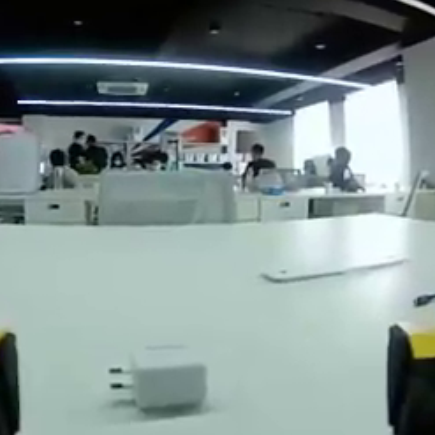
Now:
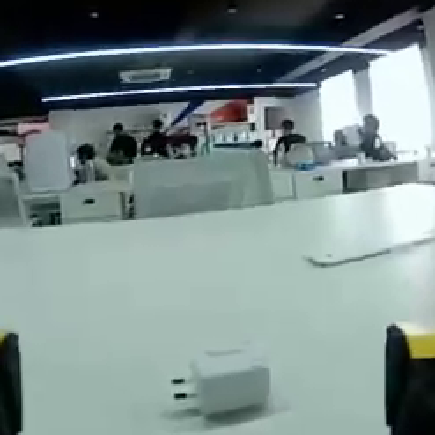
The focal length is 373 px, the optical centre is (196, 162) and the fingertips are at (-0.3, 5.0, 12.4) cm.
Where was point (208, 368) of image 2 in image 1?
[146, 362]
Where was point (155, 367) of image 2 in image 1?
[96, 358]
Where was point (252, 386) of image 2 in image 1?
[189, 383]
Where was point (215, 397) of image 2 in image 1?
[151, 390]
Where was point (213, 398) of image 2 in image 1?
[149, 391]
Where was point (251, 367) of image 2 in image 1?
[189, 364]
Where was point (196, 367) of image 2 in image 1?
[134, 359]
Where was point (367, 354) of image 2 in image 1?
[312, 364]
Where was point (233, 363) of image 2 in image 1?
[171, 358]
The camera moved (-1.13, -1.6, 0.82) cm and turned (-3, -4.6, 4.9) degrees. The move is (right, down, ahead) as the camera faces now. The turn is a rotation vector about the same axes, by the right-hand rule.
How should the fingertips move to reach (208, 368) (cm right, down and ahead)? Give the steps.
Match in image 1: (146, 362)
Lens distortion: too large to triangulate
Depth by eye: about 21.3 cm
Right of the camera: about 0.8 cm
Down from the camera: about 13.3 cm
From the fingertips = (right, down, depth) - fingertips = (0.8, 13.3, 21.3) - (-0.3, 5.0, 12.4) = (1.1, 8.3, 8.9) cm
Would the fingertips close on that exact spot? no
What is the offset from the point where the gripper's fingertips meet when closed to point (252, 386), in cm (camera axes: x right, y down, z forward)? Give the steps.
Match in image 1: (189, 383)
Lens distortion: too large to triangulate
Depth by eye: about 20.8 cm
Right of the camera: about 3.7 cm
Down from the camera: about 14.5 cm
From the fingertips = (right, down, depth) - fingertips = (3.7, 14.5, 20.8) - (-0.3, 5.0, 12.4) = (4.0, 9.5, 8.4) cm
Would the fingertips close on that exact spot? no
